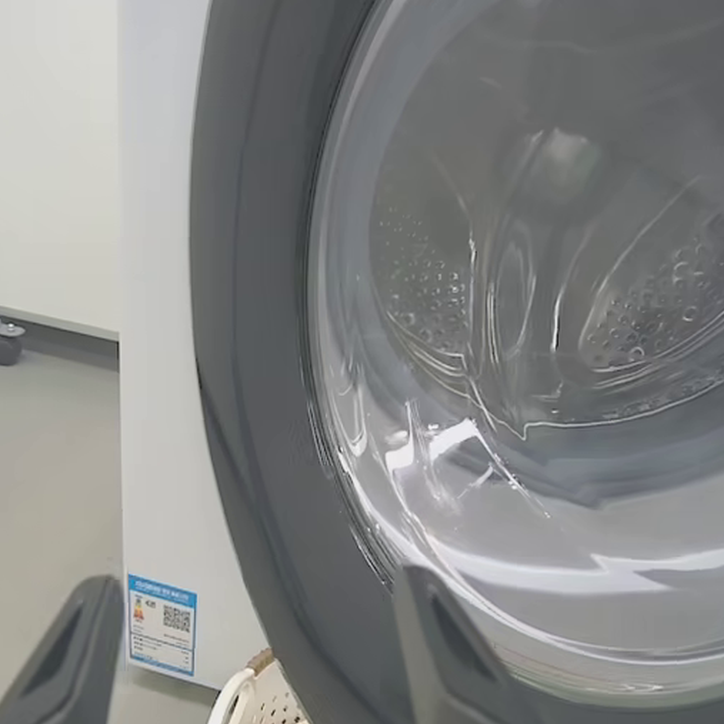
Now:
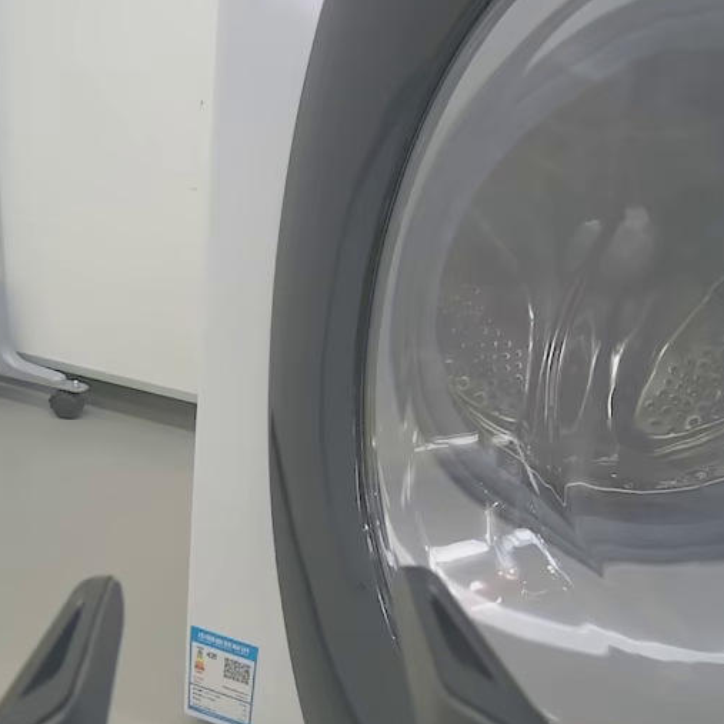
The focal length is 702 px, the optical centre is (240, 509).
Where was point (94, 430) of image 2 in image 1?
[33, 376]
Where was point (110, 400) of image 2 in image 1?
[48, 344]
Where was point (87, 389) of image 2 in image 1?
[24, 332]
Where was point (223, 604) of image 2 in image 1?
[161, 553]
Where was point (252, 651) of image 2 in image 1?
[191, 598]
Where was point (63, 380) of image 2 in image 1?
out of view
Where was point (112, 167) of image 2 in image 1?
[38, 93]
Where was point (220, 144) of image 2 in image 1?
[131, 56]
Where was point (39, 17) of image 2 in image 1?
out of view
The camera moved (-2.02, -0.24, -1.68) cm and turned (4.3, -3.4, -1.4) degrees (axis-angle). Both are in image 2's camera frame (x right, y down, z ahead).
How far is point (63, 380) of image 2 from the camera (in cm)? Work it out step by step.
In image 1: out of view, so can't triangulate
Depth by eye ≈ 136.6 cm
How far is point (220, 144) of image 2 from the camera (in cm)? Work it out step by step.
In image 1: (131, 56)
Lens distortion: too large to triangulate
Depth by eye ≈ 43.7 cm
